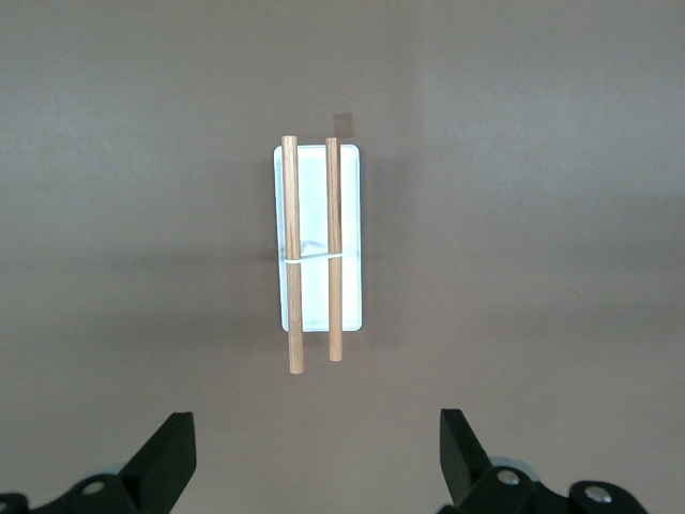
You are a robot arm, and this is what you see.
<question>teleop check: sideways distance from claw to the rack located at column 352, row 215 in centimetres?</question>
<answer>1.8 centimetres right</answer>
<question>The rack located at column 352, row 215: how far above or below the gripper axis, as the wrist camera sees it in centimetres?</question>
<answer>8.8 centimetres up</answer>
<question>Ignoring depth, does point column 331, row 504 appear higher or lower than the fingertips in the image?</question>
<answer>lower</answer>
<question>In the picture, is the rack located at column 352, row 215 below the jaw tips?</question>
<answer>no</answer>
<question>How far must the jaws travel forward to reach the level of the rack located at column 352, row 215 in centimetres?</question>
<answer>36.6 centimetres</answer>
